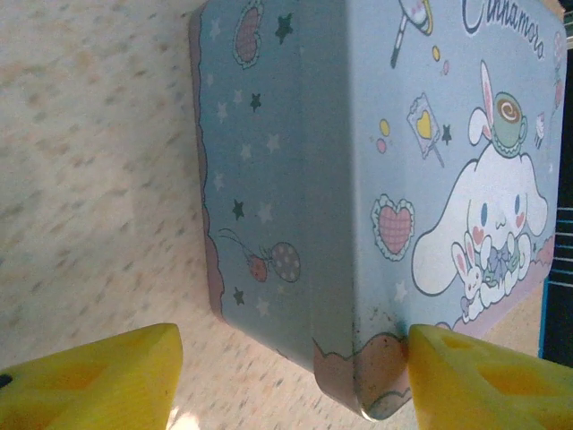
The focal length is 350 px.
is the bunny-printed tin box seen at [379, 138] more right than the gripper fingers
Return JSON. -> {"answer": true}
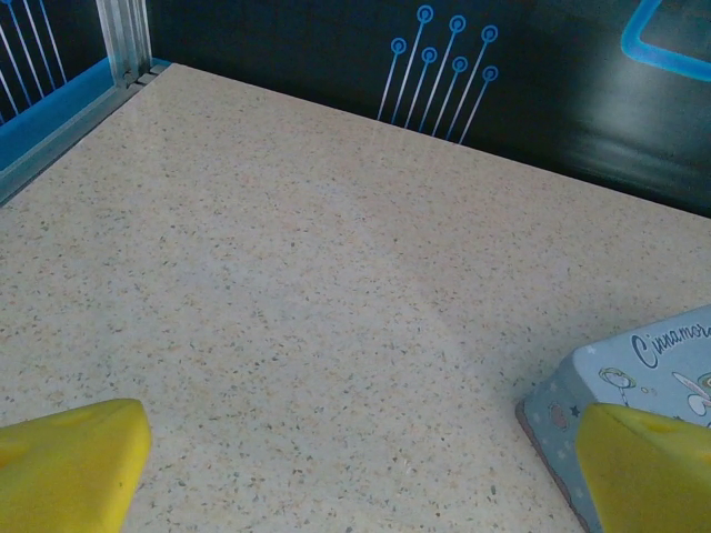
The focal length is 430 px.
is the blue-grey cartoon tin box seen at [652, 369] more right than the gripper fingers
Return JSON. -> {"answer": true}
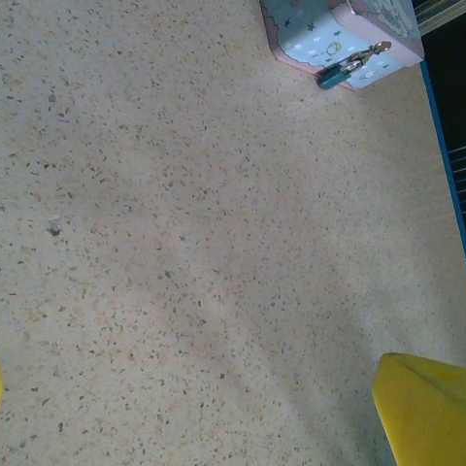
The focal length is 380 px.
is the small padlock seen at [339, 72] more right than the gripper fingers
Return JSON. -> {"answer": true}
